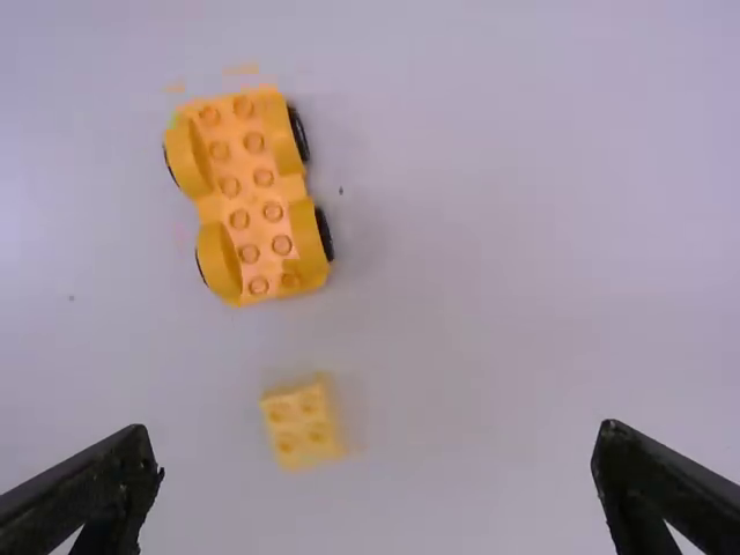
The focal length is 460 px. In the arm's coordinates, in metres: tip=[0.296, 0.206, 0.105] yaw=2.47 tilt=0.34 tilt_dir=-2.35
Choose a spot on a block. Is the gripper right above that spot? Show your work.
Block: pixel (298, 413)
Where the gripper would land: (364, 317)
Gap right in the image: about -0.033 m
Gap up in the image: about -0.043 m
Image right, in the arm's axes = (cos(yaw), sin(yaw)) = (cos(2.47), sin(2.47)) = (-0.783, 0.622)
Image up, in the arm's axes = (-sin(yaw), cos(yaw)) = (-0.622, -0.783)
Move = gap right * image right + gap up * image up = -0.033 * (-0.783, 0.622) + (-0.043) * (-0.622, -0.783) = (0.053, 0.013) m
Goal = tip + move = (0.296, 0.206) + (0.053, 0.013) = (0.349, 0.219) m
Length of the move = sqrt(0.053^2 + 0.013^2) = 0.055 m
Lined up (within 0.02 m)? 0.055 >= 0.02, so no
